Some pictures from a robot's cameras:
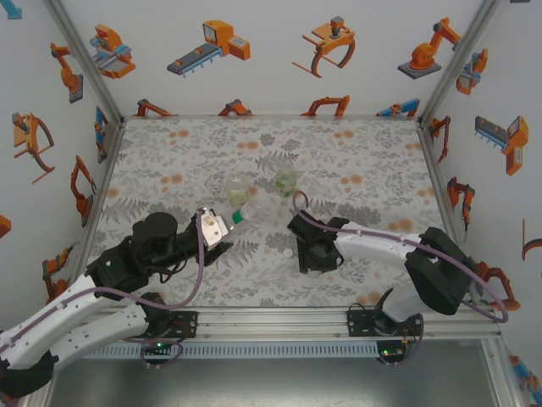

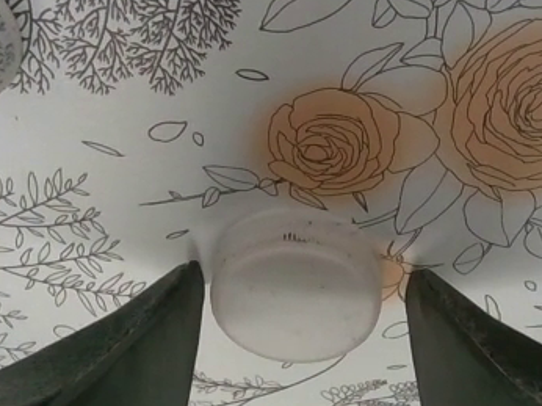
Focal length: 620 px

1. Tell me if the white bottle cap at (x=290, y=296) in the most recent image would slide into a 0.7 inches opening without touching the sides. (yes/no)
no
